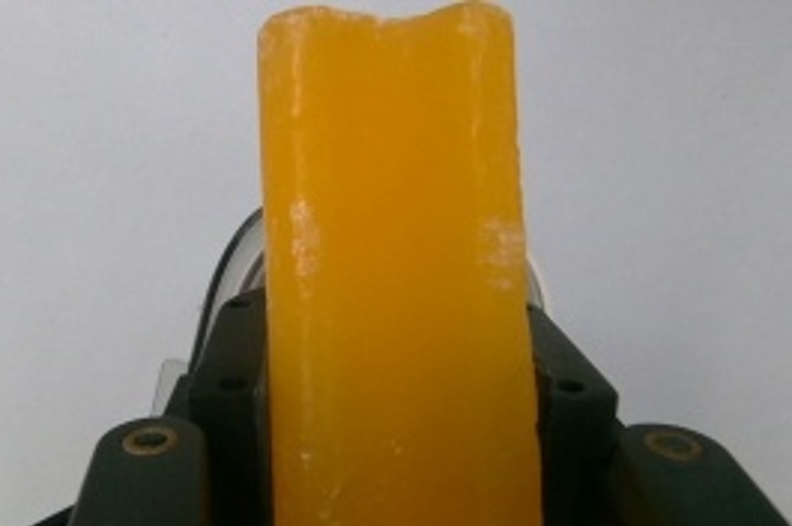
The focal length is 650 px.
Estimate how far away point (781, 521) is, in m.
0.063
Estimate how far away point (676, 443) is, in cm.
7.6
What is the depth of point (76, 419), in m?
0.219
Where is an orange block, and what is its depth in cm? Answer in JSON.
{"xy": [396, 390], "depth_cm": 7.8}
